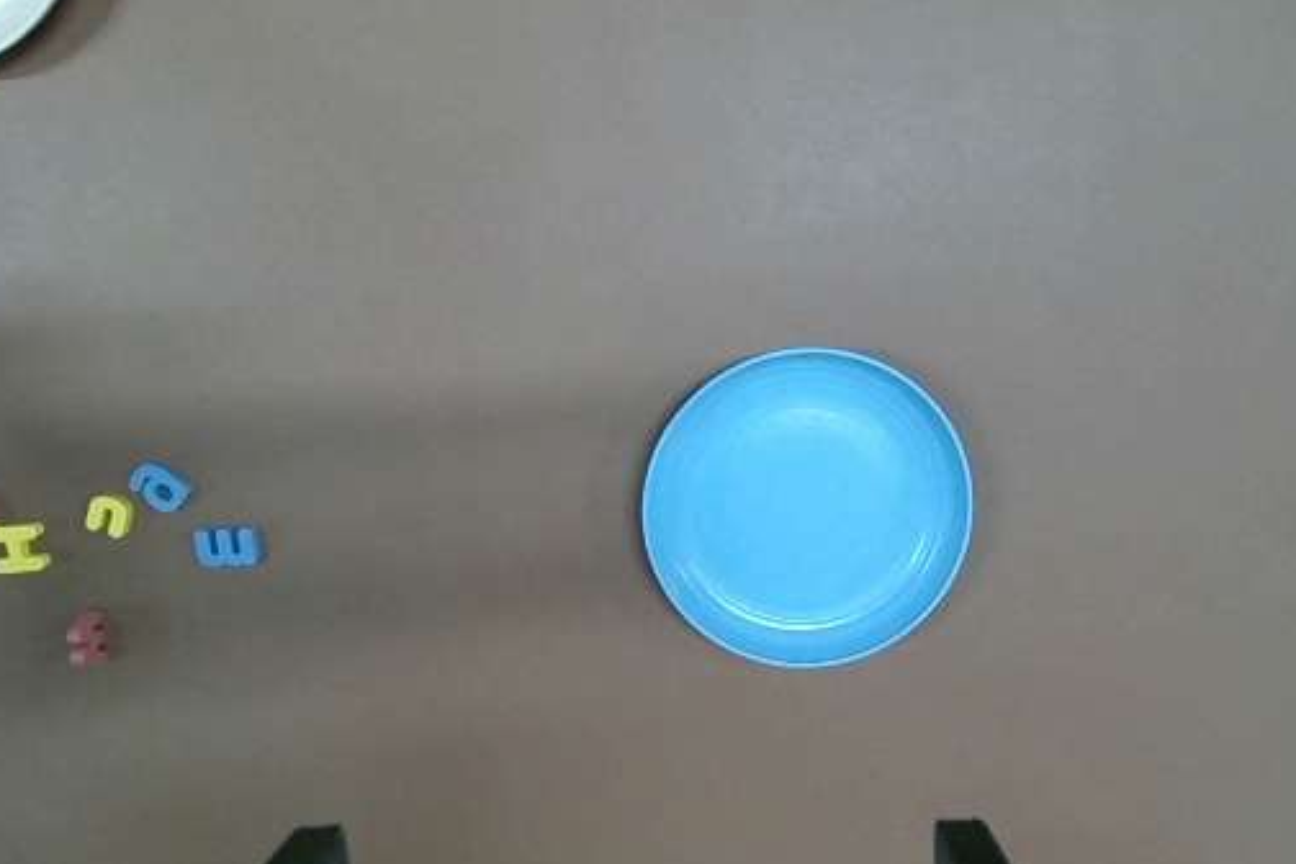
Does the blue plate at (x=811, y=482) stretch wider than 30 cm?
Answer:
No.
